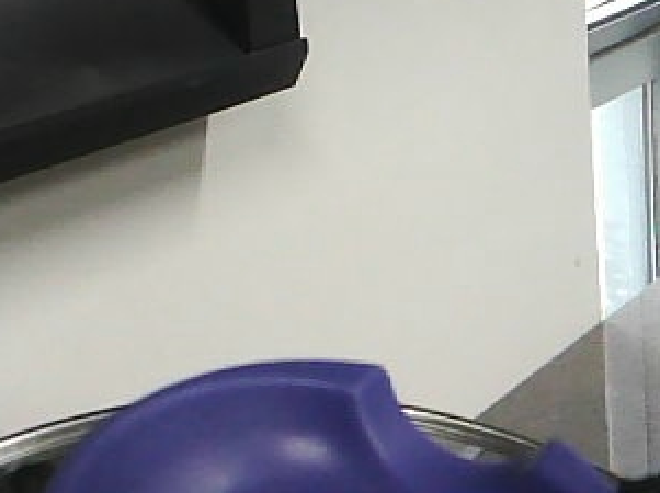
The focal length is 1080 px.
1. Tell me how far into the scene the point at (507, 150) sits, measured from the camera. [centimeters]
78.9
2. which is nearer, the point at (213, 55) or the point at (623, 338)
point at (213, 55)
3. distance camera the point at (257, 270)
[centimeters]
62.2
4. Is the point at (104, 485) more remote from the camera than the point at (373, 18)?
no
